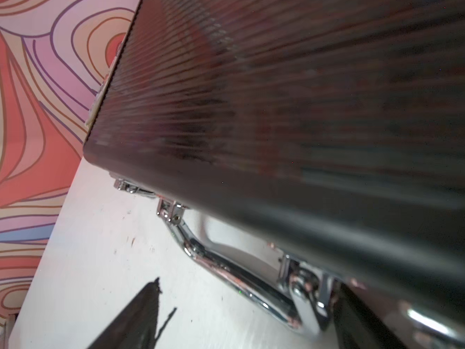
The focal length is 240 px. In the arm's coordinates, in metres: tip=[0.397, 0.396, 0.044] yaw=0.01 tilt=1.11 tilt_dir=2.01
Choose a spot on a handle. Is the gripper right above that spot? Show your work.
Handle: pixel (236, 279)
Going straight down, the gripper lands at: (279, 295)
Offset right in the picture ≈ -0.026 m
Offset up in the picture ≈ 0.007 m
Picture right, in the arm's axes = (cos(yaw), sin(yaw)) = (cos(0.01), sin(0.01)) = (1.000, 0.010)
Picture up, in the arm's axes = (-sin(yaw), cos(yaw)) = (-0.010, 1.000)
Move = offset right × picture right + offset up × picture up = -0.026 × (1.000, 0.010) + 0.007 × (-0.010, 1.000) = (-0.026, 0.007) m
Target = tip + move = (0.397, 0.396) + (-0.026, 0.007) = (0.371, 0.403) m
Length of the move = √((-0.026)² + 0.007²) = 0.027 m
Lined up (within 0.02 m)? 0.027 ≥ 0.02, so no
